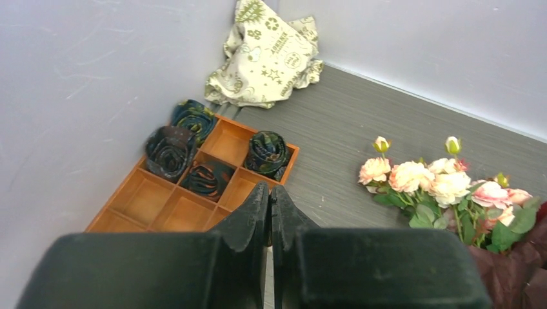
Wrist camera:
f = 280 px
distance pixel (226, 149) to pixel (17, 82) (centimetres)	35
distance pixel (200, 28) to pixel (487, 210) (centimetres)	62
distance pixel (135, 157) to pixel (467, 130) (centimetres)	74
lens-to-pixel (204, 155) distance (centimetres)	54
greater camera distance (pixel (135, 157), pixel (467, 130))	pixel (467, 130)
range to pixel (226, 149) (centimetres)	59
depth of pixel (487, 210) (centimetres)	49
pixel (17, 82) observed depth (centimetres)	27
